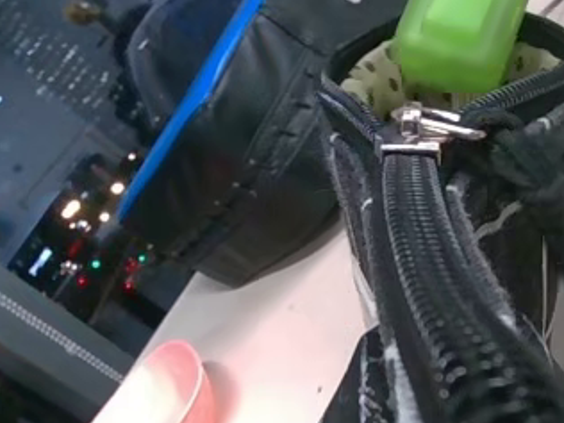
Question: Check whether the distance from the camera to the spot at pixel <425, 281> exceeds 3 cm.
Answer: yes

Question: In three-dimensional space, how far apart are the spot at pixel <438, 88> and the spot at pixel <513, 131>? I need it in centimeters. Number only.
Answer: 5.3

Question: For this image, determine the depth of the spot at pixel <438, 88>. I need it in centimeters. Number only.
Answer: 16.7

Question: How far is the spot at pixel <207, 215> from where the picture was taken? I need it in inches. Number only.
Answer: 19.0

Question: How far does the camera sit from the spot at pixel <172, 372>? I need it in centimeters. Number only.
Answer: 45.5

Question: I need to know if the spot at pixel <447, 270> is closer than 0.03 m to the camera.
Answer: no

